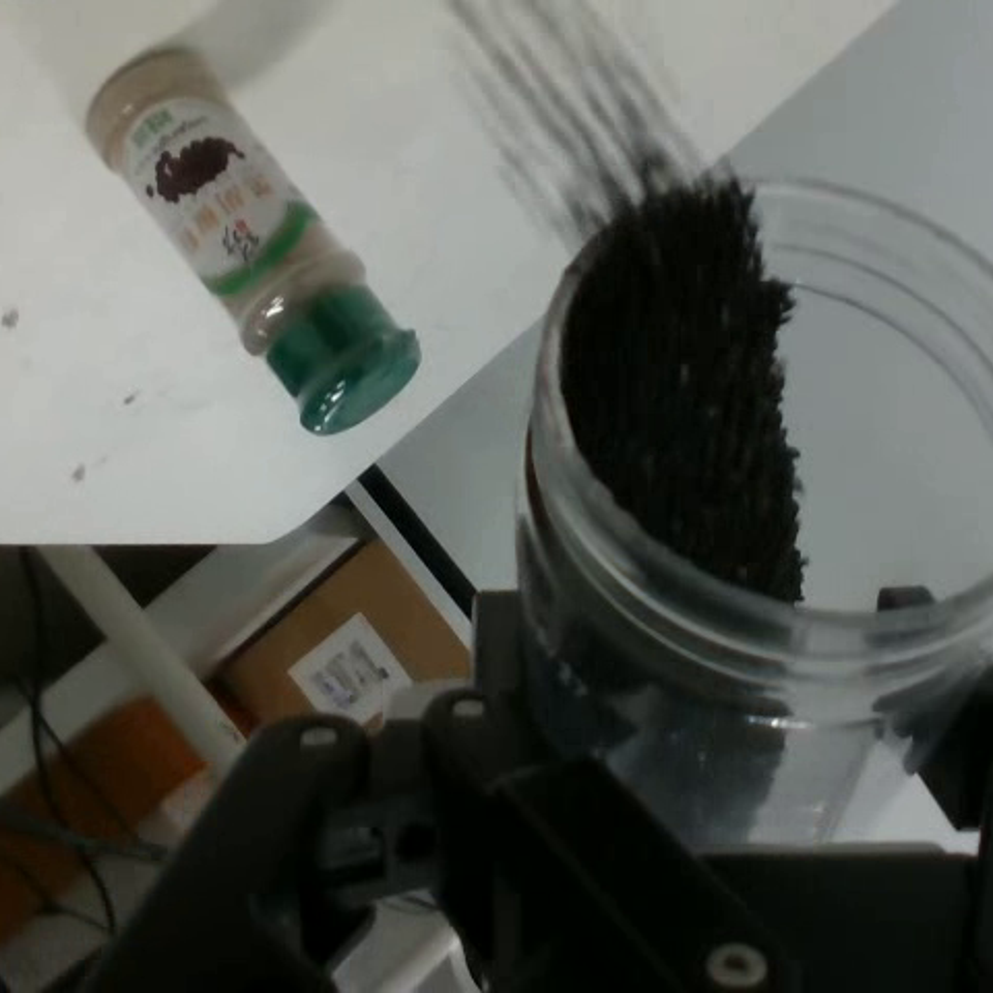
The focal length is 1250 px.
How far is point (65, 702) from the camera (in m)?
1.199
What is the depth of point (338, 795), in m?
0.131
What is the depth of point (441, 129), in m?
0.469
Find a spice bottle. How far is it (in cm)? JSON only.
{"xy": [253, 253], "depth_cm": 31.5}
